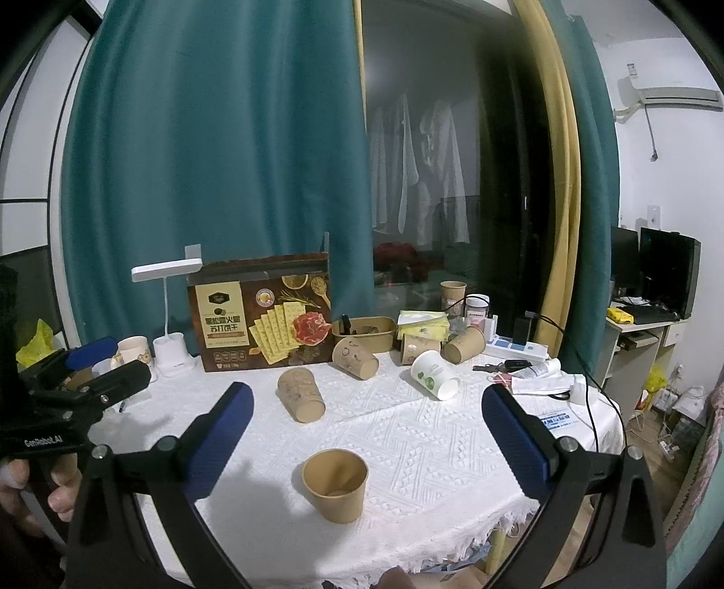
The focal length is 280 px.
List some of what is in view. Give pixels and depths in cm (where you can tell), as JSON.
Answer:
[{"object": "tissue pack", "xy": [423, 324], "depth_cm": 65.3}, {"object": "cable", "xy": [590, 412]}, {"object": "brown tray", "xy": [363, 333]}, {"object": "plain brown paper cup", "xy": [336, 485], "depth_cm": 29.7}, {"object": "printed brown cup", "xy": [301, 394], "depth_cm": 43.6}]

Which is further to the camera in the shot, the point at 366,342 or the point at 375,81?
the point at 375,81

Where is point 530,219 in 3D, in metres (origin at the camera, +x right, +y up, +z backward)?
(0.704, 0.360, -1.003)

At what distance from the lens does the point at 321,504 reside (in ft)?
0.767

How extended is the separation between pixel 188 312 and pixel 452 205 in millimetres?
1357

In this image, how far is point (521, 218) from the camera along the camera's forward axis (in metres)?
1.015

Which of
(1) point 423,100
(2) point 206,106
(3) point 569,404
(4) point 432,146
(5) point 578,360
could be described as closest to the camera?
(3) point 569,404

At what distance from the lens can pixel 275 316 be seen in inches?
23.49

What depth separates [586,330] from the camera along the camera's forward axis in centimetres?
82.5

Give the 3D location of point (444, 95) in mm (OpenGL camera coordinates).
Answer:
(430, 1137, -1166)

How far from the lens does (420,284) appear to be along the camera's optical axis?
4.378 ft

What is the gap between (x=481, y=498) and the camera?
0.887 ft

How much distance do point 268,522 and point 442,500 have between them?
21.9 centimetres

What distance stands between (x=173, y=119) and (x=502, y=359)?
103.7 centimetres

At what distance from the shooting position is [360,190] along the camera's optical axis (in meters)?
0.626

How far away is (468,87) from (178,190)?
1.443 m

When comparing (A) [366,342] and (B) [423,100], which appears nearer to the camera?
(A) [366,342]

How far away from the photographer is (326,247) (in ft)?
2.259
